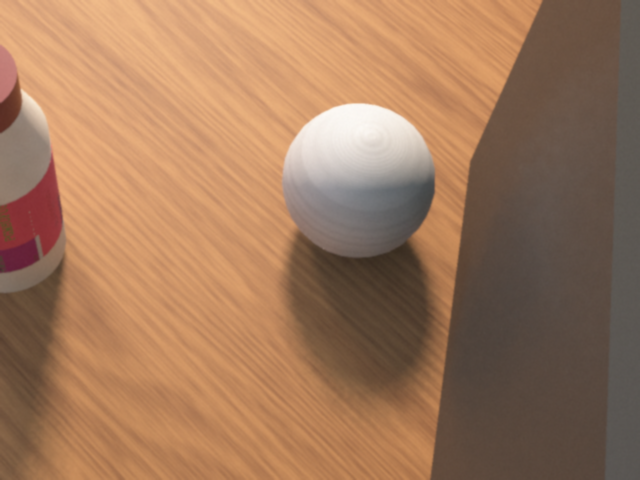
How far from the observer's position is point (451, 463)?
325mm

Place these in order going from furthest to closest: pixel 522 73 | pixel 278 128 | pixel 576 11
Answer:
1. pixel 278 128
2. pixel 522 73
3. pixel 576 11

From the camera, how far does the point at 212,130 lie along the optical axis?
16.46 inches

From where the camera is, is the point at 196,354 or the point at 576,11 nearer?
the point at 576,11

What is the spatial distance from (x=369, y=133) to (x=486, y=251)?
57 mm

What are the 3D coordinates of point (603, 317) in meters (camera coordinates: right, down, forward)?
(0.056, 0.015, 0.204)

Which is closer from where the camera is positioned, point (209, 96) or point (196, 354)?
point (196, 354)

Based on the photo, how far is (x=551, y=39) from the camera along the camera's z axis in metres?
0.316

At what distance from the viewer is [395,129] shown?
36.1 centimetres

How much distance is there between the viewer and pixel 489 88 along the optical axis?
448 millimetres

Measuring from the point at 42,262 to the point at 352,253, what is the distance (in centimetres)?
11.1

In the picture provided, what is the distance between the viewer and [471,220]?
0.390m

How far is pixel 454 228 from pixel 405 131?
6.2cm

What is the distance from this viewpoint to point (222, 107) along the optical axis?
1.393 ft

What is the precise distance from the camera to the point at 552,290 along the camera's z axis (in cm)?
24.8

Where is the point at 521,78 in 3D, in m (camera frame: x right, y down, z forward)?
(0.069, -0.055, 0.352)

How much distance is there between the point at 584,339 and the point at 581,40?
9.8 centimetres

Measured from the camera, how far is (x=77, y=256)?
1.252 feet

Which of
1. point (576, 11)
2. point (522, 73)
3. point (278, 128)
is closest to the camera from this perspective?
point (576, 11)

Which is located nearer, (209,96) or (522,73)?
(522,73)

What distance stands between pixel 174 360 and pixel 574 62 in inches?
6.89

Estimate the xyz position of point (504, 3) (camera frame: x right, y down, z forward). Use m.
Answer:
(0.086, -0.110, 0.475)

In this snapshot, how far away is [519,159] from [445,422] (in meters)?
0.094
